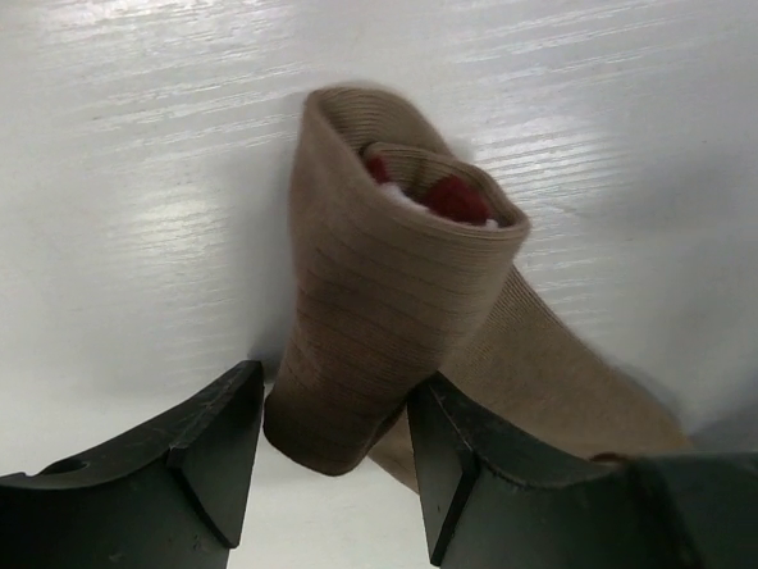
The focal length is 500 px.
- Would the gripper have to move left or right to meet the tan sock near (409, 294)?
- right
